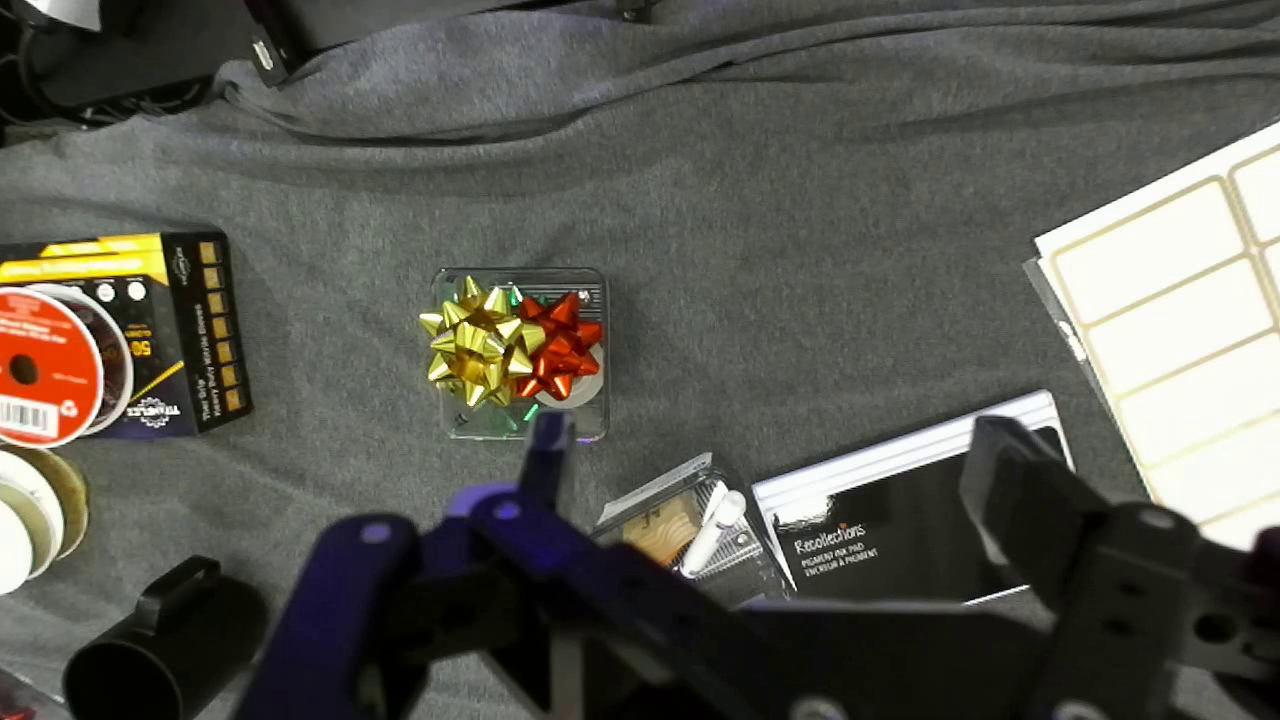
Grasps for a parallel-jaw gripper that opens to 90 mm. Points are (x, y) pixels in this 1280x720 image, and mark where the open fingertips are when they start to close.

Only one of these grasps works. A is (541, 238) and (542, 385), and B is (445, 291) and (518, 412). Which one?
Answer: B

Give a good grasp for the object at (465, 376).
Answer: [[447, 285], [543, 403]]

